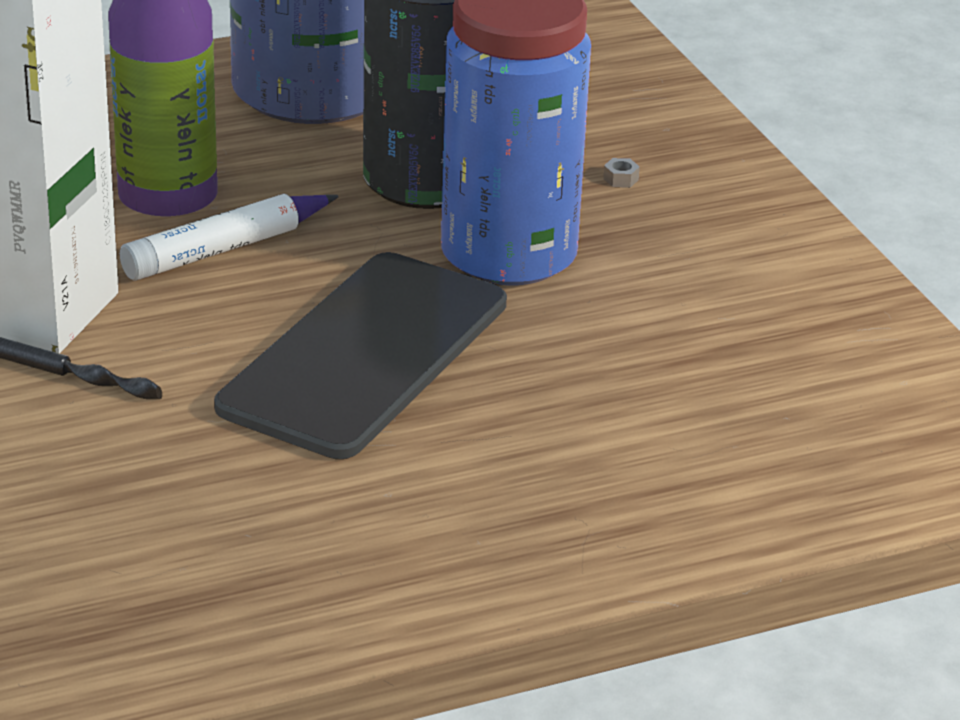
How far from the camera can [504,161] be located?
1.163 m

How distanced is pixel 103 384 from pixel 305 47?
0.865 feet

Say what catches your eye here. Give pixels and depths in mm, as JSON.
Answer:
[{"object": "phone", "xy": [361, 355], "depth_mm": 1139}, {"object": "jar", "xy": [514, 137], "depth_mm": 1155}]

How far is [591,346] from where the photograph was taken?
1.166 meters

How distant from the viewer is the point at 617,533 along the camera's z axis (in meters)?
1.049

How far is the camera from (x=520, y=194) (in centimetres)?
117.3

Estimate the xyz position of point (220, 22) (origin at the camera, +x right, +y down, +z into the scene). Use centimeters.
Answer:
(-35.5, -46.1, 337.7)

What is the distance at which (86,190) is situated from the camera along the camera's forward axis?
113.3cm

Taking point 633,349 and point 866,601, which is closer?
point 866,601

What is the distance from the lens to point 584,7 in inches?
45.39

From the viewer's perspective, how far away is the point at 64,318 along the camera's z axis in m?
1.142

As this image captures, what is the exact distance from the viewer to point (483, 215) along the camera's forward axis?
1183 millimetres

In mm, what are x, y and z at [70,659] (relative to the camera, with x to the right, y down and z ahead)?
(-161, 118, 971)

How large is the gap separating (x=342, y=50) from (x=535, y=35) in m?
0.205

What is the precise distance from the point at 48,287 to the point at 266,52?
0.242 meters

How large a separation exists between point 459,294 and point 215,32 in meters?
2.233

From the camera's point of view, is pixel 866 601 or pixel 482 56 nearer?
pixel 866 601

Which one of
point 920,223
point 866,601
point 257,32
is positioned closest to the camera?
point 866,601
